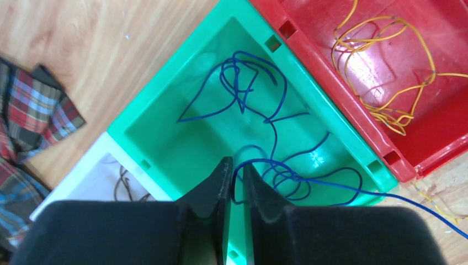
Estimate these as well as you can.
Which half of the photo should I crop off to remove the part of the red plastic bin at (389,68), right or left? right
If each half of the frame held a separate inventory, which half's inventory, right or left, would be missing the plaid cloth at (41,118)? right
